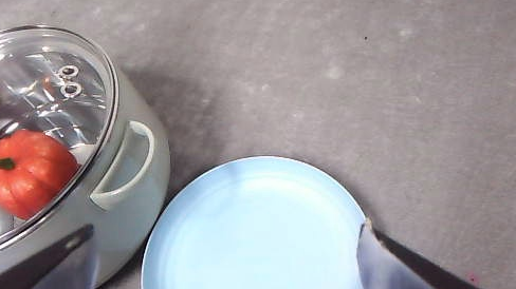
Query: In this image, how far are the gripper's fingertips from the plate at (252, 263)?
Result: 29.7 centimetres
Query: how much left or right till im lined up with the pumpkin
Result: left 17.1 centimetres
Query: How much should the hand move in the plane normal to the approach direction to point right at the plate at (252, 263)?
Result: right 2.2 centimetres; down 17.7 centimetres
